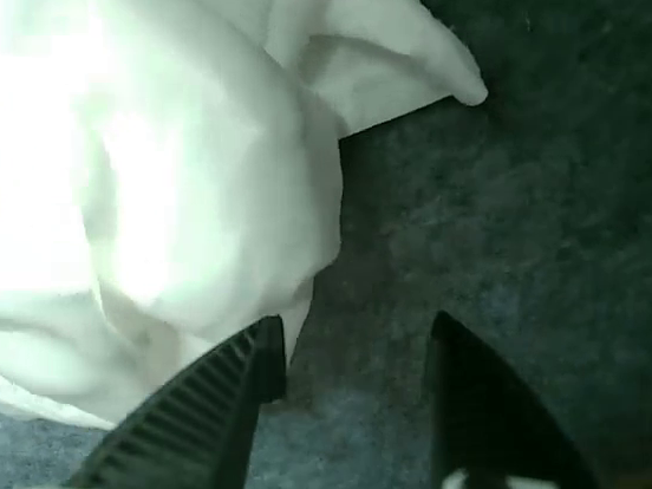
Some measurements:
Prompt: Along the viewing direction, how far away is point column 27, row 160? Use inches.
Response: 4.7 inches

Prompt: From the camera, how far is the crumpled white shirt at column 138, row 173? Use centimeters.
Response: 12.7 centimeters

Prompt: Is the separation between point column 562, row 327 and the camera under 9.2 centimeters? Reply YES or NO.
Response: NO

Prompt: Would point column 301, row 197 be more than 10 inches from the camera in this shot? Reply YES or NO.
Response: NO

